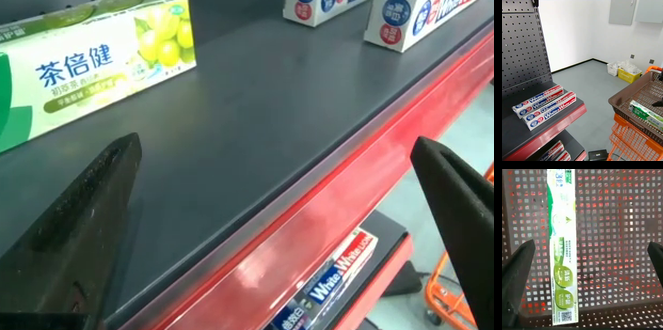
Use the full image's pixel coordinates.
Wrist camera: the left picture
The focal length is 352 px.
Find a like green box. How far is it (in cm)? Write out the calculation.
Location: (46, 72)
Opposite edges: (15, 22), (61, 125)
Apparent size = √((61 - 15)² + (125 - 22)²) = 113 px
Physical size ≈ 6.2 cm
Depth = focal length · physical size / apparent size = 352 · 6.2 / 113 = 19.3 cm
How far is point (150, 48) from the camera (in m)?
0.234
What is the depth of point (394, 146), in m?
0.233
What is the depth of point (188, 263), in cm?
14.9
